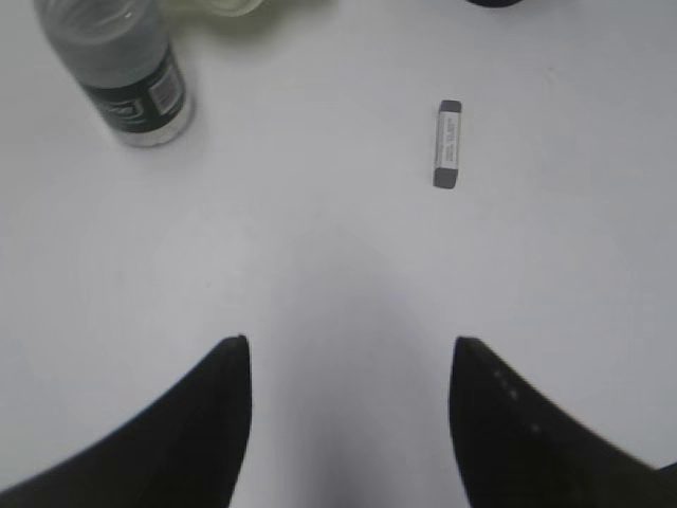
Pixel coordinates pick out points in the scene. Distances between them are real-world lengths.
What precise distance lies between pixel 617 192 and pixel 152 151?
0.330m

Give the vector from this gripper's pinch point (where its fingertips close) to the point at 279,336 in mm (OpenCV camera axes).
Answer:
(-40, 28, 212)

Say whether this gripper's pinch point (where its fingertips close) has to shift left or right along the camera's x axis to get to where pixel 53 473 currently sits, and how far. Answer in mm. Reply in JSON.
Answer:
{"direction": "left", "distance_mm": 40}

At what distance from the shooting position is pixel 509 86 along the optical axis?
397 mm

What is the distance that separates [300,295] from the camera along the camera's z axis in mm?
340

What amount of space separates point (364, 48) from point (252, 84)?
3.54 inches

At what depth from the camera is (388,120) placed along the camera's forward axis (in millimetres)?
381

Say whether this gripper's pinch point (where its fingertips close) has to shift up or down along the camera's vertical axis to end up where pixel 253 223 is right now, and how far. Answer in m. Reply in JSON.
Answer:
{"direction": "up", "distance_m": 0.044}

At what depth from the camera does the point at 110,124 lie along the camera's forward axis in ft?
1.091

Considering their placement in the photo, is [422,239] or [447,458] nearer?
[447,458]

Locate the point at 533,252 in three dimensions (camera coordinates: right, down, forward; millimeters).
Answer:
(134, 11, 361)

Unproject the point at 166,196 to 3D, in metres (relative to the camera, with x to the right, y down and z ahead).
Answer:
(-0.116, -0.027, 0.352)

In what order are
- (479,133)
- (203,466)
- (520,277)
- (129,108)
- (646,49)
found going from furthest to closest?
(646,49)
(479,133)
(520,277)
(129,108)
(203,466)

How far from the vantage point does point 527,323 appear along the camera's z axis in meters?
0.347

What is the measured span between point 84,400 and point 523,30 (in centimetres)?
40.7

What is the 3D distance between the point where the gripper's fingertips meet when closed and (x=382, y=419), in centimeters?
21.9

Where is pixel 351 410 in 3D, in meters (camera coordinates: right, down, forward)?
(0.008, 0.108, 0.323)

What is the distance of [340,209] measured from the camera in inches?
14.13

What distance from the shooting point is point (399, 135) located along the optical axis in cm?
37.8

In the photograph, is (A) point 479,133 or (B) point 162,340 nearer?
(B) point 162,340

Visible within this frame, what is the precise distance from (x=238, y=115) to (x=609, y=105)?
279 mm

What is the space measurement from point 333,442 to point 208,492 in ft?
0.794

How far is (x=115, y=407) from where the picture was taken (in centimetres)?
31.3

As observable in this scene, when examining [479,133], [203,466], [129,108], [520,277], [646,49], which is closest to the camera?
[203,466]

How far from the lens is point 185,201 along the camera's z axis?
0.352m

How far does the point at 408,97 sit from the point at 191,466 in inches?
13.60
